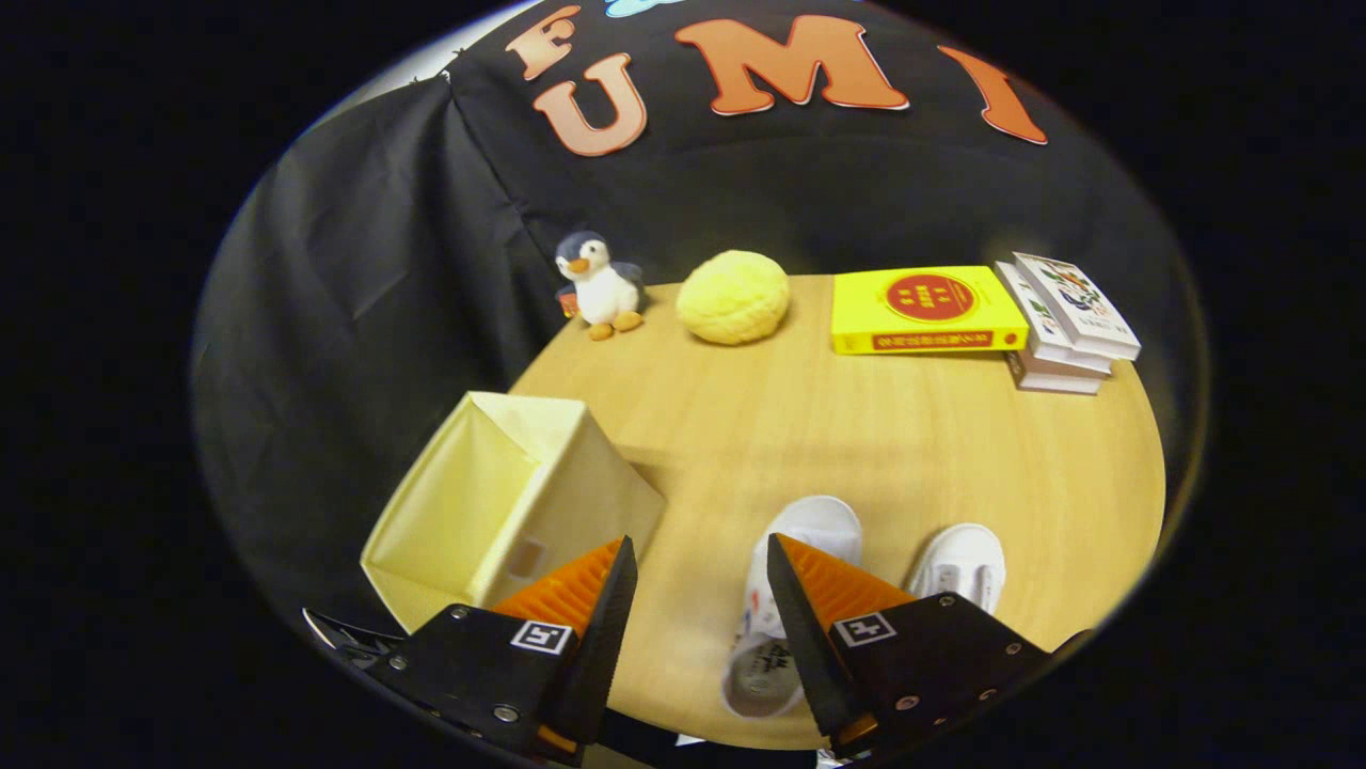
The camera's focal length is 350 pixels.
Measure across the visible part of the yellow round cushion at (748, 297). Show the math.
Actual span ≈ 15.4 cm
Edge pixels: (677, 297), (791, 297)
Span in the image = 791 − 677 = 114 px
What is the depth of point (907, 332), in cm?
35.5
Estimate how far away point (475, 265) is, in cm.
81.2
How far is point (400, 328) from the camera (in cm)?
65.2
